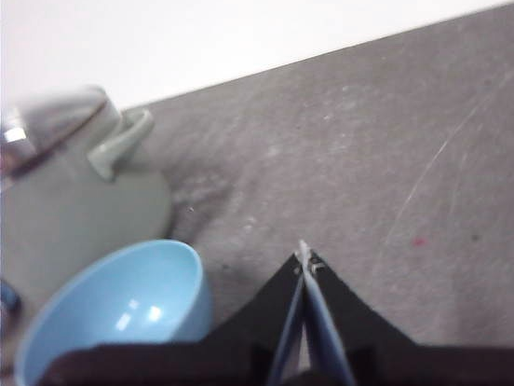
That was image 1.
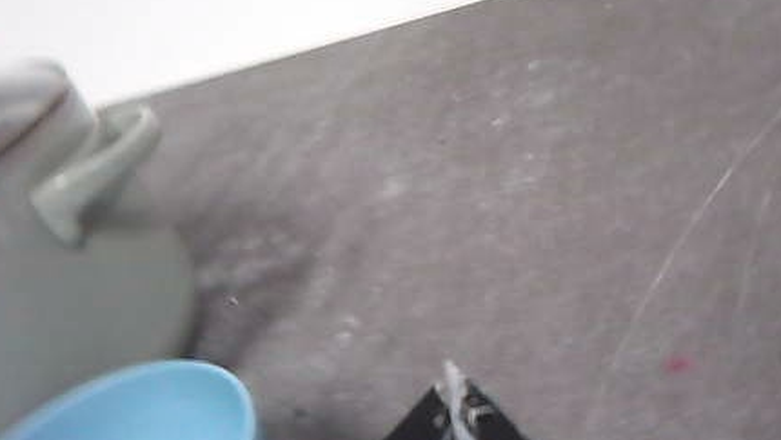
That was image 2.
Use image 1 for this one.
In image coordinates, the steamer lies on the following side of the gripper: left.
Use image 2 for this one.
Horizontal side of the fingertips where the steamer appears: left
